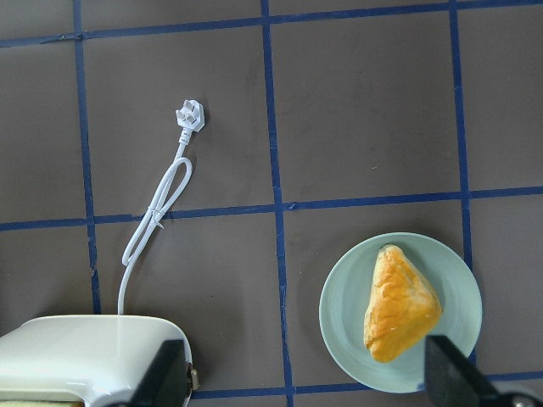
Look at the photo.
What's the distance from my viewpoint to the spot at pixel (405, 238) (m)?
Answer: 0.484
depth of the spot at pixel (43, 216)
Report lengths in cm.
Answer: 51.6
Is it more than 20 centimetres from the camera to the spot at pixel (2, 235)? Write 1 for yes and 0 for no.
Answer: 1
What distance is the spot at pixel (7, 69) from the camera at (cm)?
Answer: 50.9
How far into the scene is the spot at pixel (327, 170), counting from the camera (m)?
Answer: 0.503
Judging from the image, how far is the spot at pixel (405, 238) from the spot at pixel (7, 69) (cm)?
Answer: 55.4
